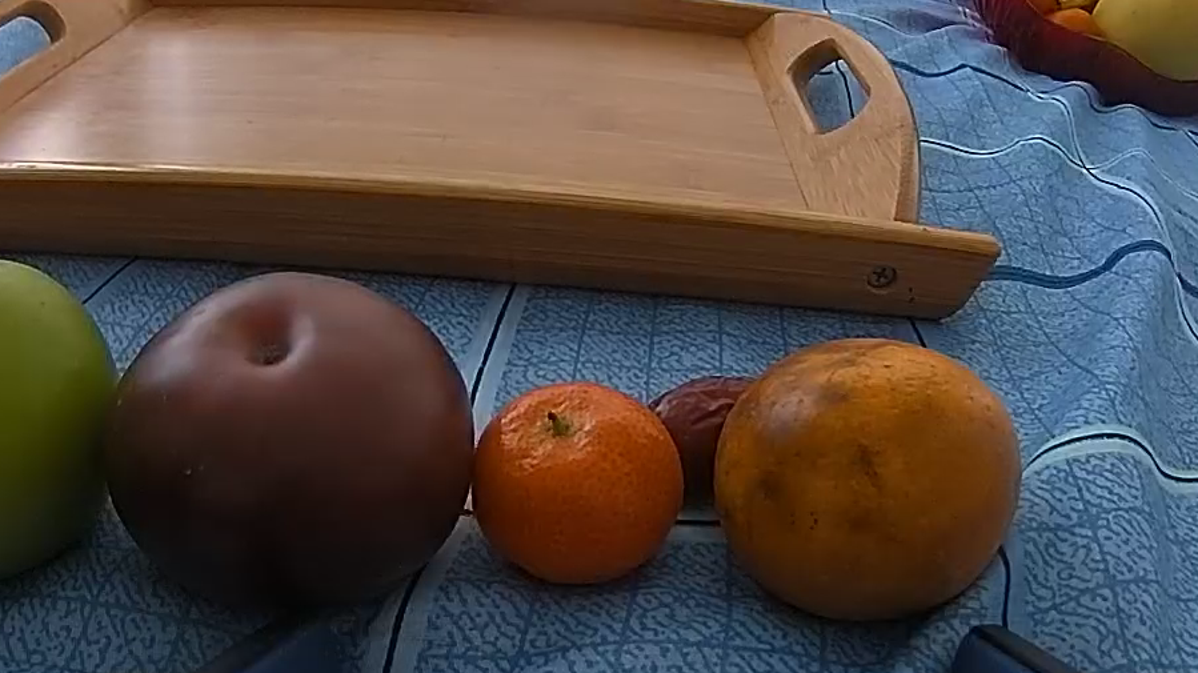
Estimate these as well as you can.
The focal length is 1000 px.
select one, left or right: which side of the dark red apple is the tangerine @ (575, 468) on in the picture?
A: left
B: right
B
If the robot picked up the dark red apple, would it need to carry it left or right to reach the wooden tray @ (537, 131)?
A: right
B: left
A
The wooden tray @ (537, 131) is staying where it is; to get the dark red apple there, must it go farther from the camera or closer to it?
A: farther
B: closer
A
